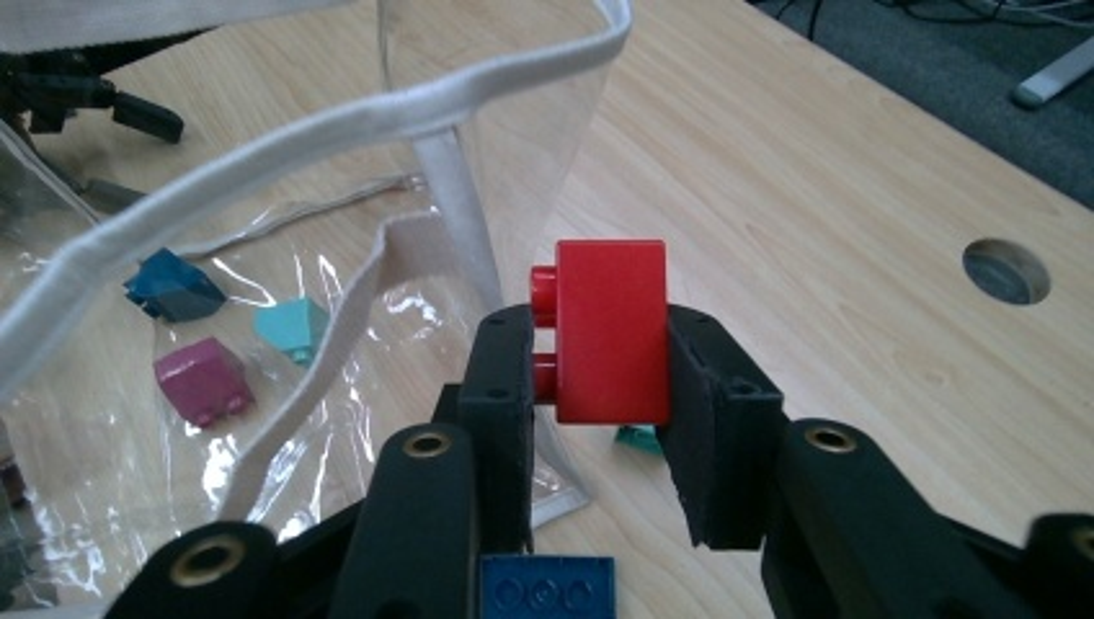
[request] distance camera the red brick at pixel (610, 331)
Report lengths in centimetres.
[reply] 9.7
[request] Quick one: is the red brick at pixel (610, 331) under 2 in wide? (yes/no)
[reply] yes
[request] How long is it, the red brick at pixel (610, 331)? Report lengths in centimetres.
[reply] 3.2
